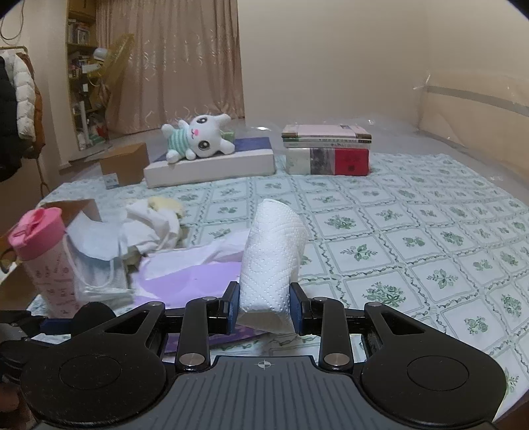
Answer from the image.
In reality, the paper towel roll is 35 mm wide.
